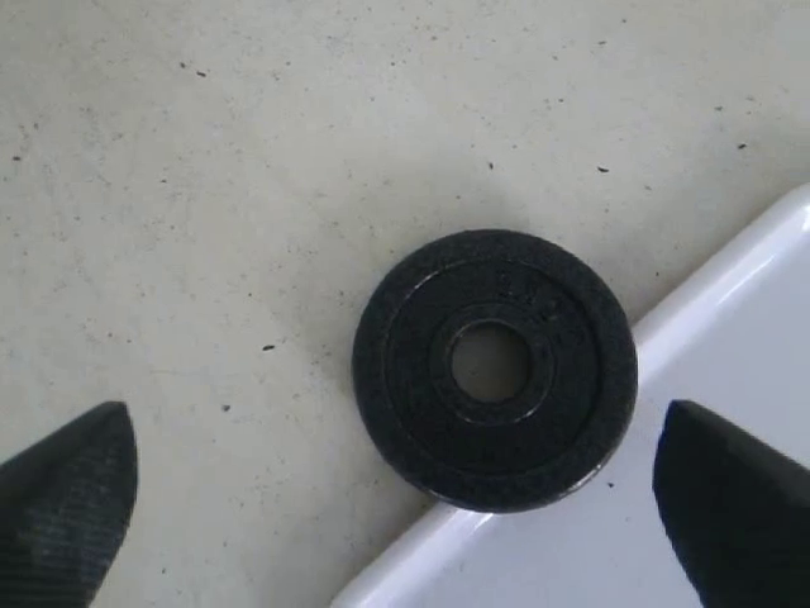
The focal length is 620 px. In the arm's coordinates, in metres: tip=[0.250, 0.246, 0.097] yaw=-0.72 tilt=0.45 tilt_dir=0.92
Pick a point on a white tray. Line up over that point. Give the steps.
White tray: at (608, 546)
Going straight down, the gripper lands at: (404, 400)
Gap right in the picture ≈ 0.071 m
Gap up in the picture ≈ -0.049 m
Picture right, in the arm's axes = (cos(yaw), sin(yaw)) = (cos(-0.72), sin(-0.72)) = (0.752, -0.659)
Picture up, in the arm's axes = (-sin(yaw), cos(yaw)) = (0.659, 0.752)
Move = gap right * picture right + gap up * picture up = 0.071 * (0.752, -0.659) + (-0.049) * (0.659, 0.752) = (0.021, -0.084) m
Goal = tip + move = (0.250, 0.246) + (0.021, -0.084) = (0.271, 0.162) m
Length of the move = sqrt(0.021^2 + (-0.084)^2) = 0.087 m
Lined up before the move (within 0.02 m)? 0.087 >= 0.02, so no
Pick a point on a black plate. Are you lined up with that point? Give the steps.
Black plate: at (418, 381)
Going straight down, the gripper lands at: (404, 400)
Gap right in the picture ≈ 0.005 m
Gap up in the picture ≈ 0.006 m
Picture right, in the arm's axes = (cos(yaw), sin(yaw)) = (cos(-0.72), sin(-0.72)) = (0.752, -0.659)
Picture up, in the arm's axes = (-sin(yaw), cos(yaw)) = (0.659, 0.752)
Move = gap right * picture right + gap up * picture up = 0.005 * (0.752, -0.659) + 0.006 * (0.659, 0.752) = (0.008, 0.001) m
Goal = tip + move = (0.250, 0.246) + (0.008, 0.001) = (0.258, 0.247) m
Length of the move = sqrt(0.008^2 + 0.001^2) = 0.008 m
Lined up (within 0.02 m)? 0.008 < 0.02, so yes
